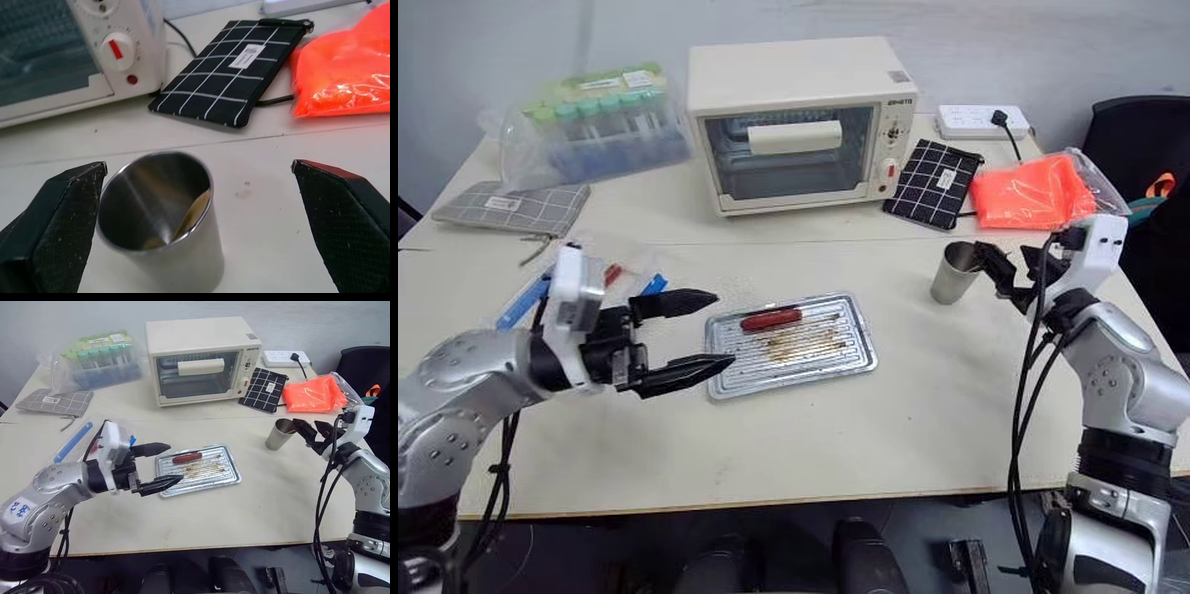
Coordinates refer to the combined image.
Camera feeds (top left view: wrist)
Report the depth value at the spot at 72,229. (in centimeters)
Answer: Depth: 7.0 centimeters.
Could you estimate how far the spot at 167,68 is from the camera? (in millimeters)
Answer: The spot at 167,68 sits about 428 millimeters away.
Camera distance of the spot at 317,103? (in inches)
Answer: The camera is 10.1 inches from the spot at 317,103.
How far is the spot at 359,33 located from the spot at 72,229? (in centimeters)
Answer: Looks like 34.9 centimeters.
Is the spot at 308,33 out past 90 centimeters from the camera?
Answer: No
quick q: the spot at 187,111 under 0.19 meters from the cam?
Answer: No
